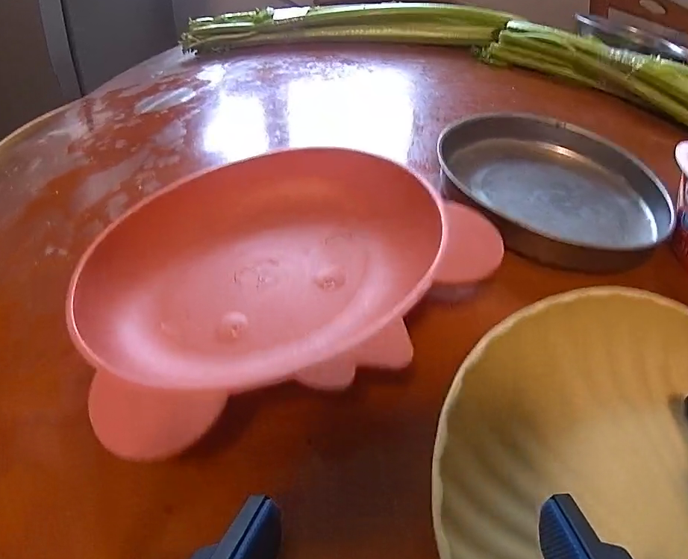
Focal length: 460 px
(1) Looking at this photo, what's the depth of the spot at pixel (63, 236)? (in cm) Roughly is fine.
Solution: Looks like 24 cm.
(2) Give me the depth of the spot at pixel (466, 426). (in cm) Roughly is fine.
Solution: 12 cm or so.
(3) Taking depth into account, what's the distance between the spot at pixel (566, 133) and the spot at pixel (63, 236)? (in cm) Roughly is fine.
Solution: Around 32 cm.
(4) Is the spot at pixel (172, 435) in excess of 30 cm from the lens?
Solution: No.
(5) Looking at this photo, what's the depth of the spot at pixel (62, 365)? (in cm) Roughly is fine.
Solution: Depth: 17 cm.
